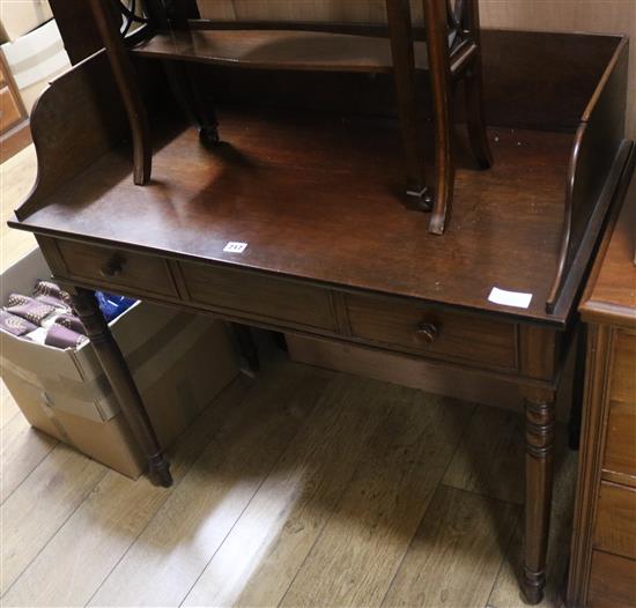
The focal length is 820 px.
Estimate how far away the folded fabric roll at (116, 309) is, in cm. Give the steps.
Edge pixels: (97, 300), (137, 300)
Physical size ≈ 9.0 cm
Size in pixels = 137 - 97 = 40 px
Depth = focal length × physical size / size in pixels = 820 × 9.0 / 40 = 184.5 cm
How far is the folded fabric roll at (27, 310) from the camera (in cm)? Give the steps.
Edge pixels: (9, 297), (50, 315)
Physical size ≈ 10.5 cm
Size in pixels = √((50 - 9)² + (315 - 297)²) = 45 px
Depth = focal length × physical size / size in pixels = 820 × 10.5 / 45 = 191.3 cm
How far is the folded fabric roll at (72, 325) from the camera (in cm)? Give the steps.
Edge pixels: (55, 319), (85, 335)
Physical size ≈ 7.6 cm
Size in pixels = √((85 - 55)² + (335 - 319)²) = 34 px
Depth = focal length × physical size / size in pixels = 820 × 7.6 / 34 = 183.3 cm
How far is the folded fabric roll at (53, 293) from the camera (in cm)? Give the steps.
Edge pixels: (34, 286), (72, 305)
Physical size ≈ 10.3 cm
Size in pixels = √((72 - 34)² + (305 - 286)²) = 42 px
Depth = focal length × physical size / size in pixels = 820 × 10.3 / 42 = 201.1 cm
